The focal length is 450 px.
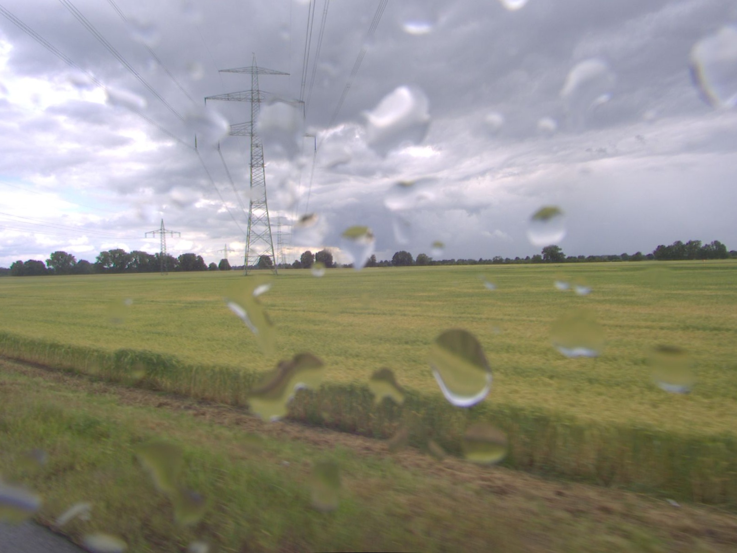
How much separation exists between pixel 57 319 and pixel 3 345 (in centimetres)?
626

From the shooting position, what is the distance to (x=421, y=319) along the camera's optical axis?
18521 millimetres

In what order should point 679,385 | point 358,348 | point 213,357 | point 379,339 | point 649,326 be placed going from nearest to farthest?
point 679,385 < point 213,357 < point 358,348 < point 379,339 < point 649,326

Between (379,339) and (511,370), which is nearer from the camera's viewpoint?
(511,370)

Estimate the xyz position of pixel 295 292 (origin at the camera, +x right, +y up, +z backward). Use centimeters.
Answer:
(-685, -147, -4226)

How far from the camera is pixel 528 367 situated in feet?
28.6

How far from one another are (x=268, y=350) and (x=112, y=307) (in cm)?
2144

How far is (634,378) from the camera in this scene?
7856 millimetres

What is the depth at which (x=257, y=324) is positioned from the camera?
1695 cm

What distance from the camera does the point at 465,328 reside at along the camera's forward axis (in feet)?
51.7

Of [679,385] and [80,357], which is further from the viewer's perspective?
[80,357]

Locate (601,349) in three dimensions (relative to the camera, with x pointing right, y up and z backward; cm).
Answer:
(573, -171, -1114)

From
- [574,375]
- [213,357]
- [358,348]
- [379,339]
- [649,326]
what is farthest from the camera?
[649,326]

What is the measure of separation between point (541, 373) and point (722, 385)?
8.97 feet

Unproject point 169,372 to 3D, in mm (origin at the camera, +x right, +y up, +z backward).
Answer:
(-3982, -1836, -8957)

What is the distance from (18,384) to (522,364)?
8.84 meters

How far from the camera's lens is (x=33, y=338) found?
490 inches

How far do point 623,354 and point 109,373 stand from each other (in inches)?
462

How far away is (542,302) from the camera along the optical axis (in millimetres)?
27142

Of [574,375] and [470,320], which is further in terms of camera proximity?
[470,320]

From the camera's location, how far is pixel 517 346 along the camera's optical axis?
1127 cm

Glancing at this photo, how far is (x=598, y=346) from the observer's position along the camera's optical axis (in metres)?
11.2

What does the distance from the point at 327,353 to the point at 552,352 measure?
17.0 ft
